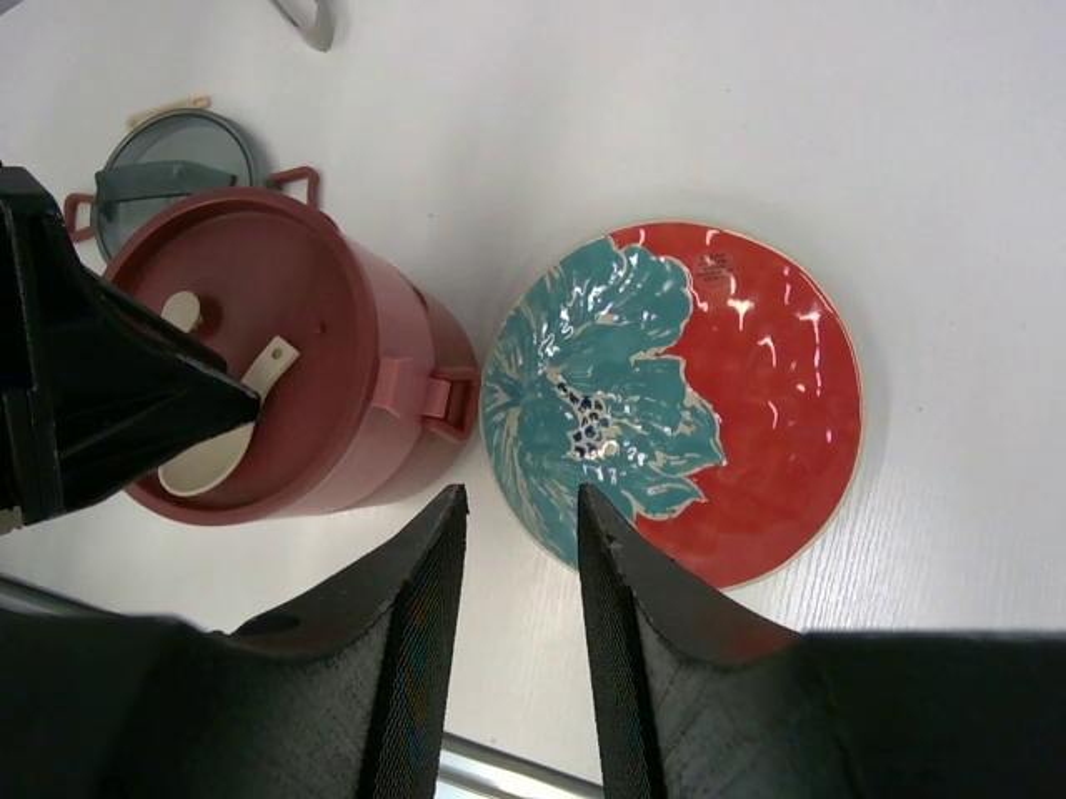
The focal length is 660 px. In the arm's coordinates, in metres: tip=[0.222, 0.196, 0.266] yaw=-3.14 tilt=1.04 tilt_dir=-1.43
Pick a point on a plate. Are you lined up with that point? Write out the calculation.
Plate: pixel (783, 383)
Going straight down, the gripper lands at: (617, 500)
Error right in the picture ≈ 0.095 m
Error up in the picture ≈ 0.065 m
Picture right, in the arm's axes = (cos(yaw), sin(yaw)) = (cos(-3.14), sin(-3.14)) = (-1.000, -0.002)
Picture up, in the arm's axes = (-sin(yaw), cos(yaw)) = (0.002, -1.000)
Move = error right * picture right + error up * picture up = 0.095 * (-1.000, -0.002) + 0.065 * (0.002, -1.000) = (-0.095, -0.065) m
Target = tip + move = (0.222, 0.196) + (-0.095, -0.065) = (0.127, 0.131) m
Distance to move = sqrt((-0.095)^2 + (-0.065)^2) = 0.115 m
Lined up (within 0.02 m)? 0.115 >= 0.02, so no
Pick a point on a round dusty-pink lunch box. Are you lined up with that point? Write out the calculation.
Round dusty-pink lunch box: pixel (387, 458)
Going straight down, the gripper lands at: (617, 500)
Error right in the picture ≈ -0.094 m
Error up in the picture ≈ 0.017 m
Picture right, in the arm's axes = (cos(yaw), sin(yaw)) = (cos(-3.14), sin(-3.14)) = (-1.000, -0.002)
Picture up, in the arm's axes = (-sin(yaw), cos(yaw)) = (0.002, -1.000)
Move = error right * picture right + error up * picture up = -0.094 * (-1.000, -0.002) + 0.017 * (0.002, -1.000) = (0.094, -0.017) m
Target = tip + move = (0.222, 0.196) + (0.094, -0.017) = (0.316, 0.179) m
Distance to move = sqrt(0.094^2 + (-0.017)^2) = 0.096 m
Lined up (within 0.02 m)? 0.096 >= 0.02, so no
